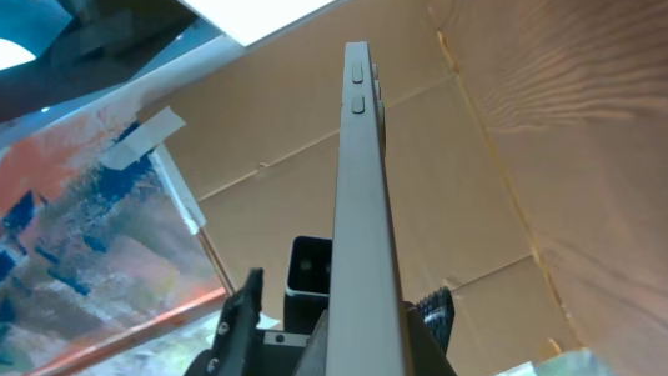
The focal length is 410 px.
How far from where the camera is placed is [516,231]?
0.766 meters

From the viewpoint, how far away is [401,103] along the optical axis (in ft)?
2.476

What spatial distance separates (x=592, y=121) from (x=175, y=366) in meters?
0.878

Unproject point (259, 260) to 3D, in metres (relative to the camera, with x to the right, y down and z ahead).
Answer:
(-0.147, 0.144, 0.813)

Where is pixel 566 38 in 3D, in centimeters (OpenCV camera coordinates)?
(20.9, -13.5, 35.1)

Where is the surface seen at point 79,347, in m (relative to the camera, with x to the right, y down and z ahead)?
(-0.536, 0.337, 0.876)

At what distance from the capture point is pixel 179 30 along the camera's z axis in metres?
0.774

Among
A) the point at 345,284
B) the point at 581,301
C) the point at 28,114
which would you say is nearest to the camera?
the point at 345,284

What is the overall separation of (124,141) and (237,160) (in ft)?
0.747

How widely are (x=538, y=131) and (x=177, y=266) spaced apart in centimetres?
70.1

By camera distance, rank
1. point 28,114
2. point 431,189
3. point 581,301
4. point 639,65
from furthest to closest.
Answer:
point 28,114 > point 431,189 > point 581,301 > point 639,65

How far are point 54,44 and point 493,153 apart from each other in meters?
0.865

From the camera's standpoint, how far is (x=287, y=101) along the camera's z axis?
769 mm

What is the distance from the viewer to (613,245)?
442mm

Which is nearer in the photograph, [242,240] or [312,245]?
[312,245]

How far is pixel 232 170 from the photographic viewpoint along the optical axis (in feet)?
2.605

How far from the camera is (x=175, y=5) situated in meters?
0.769

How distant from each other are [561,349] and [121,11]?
3.547 ft

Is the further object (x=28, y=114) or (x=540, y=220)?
(x=28, y=114)

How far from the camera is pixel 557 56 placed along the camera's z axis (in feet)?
1.245

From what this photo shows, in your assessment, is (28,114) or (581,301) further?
(28,114)

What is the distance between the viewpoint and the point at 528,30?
1.350 feet

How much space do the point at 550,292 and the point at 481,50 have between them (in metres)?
0.501
